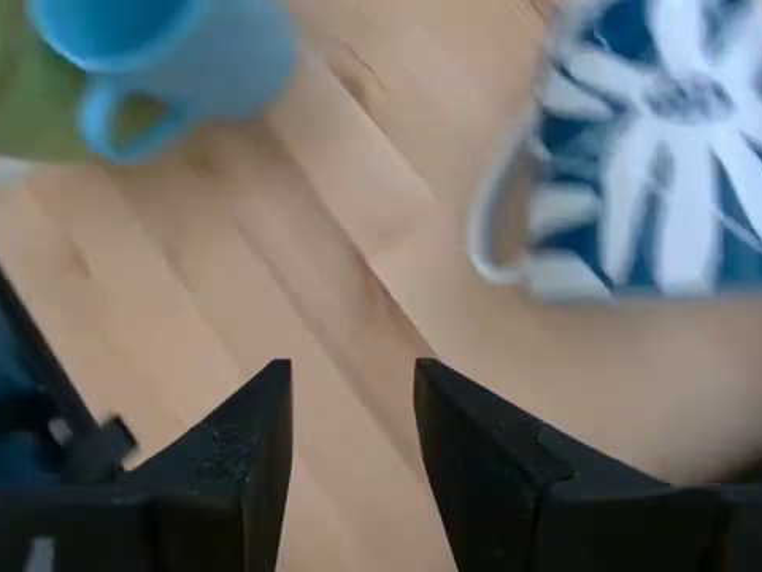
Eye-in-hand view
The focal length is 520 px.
Question: how much the gripper must go left-right, up-down and front-back for touching the blue mug at 661,135?
Answer: In the end effector's own frame, reaching the blue mug at 661,135 takes a move of 3.6 inches right, 1.8 inches up and 2.4 inches forward.

